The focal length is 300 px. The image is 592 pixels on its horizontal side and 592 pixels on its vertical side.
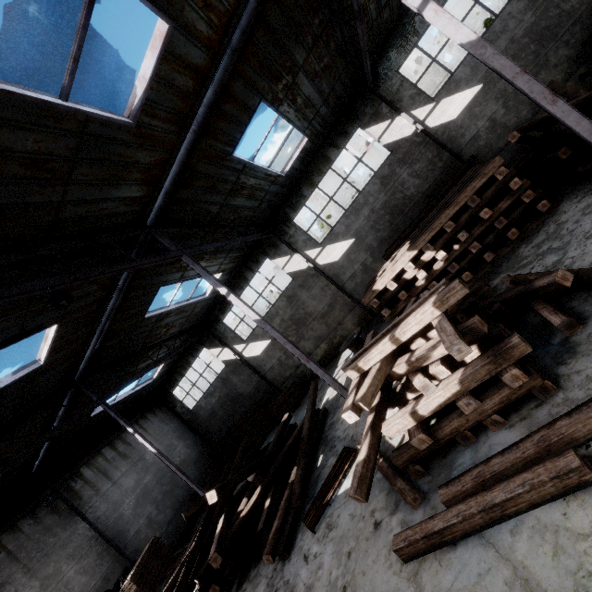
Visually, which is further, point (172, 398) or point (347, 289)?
point (172, 398)

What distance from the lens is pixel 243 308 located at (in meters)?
9.03

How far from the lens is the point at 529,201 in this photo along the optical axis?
7777 mm

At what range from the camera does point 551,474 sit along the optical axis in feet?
10.1

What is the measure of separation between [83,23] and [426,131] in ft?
41.8

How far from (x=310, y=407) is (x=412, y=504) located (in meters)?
6.53

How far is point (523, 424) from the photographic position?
409 centimetres

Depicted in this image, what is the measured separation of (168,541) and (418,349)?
1997cm

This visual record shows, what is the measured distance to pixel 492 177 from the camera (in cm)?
787

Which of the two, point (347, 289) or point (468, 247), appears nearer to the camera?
point (468, 247)

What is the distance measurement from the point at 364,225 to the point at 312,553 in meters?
13.0

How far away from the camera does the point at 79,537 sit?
14.9 m

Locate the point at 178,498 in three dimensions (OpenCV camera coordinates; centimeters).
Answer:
(-742, 1282, 1878)

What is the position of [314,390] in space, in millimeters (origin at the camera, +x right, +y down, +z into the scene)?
(721, 3791, 11836)

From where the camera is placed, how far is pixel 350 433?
8531 millimetres

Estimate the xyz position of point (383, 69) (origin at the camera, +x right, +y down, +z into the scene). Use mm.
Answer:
(3830, -9909, 12969)

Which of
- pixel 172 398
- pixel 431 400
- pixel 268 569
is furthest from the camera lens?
pixel 172 398

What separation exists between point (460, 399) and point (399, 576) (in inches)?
100

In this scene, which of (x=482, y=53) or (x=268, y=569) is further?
(x=268, y=569)

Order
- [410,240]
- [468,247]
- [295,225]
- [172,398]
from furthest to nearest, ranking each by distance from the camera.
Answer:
[172,398], [295,225], [410,240], [468,247]

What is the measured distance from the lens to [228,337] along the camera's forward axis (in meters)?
19.4

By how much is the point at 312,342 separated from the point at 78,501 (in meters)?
15.2

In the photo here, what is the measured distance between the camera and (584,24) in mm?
10852
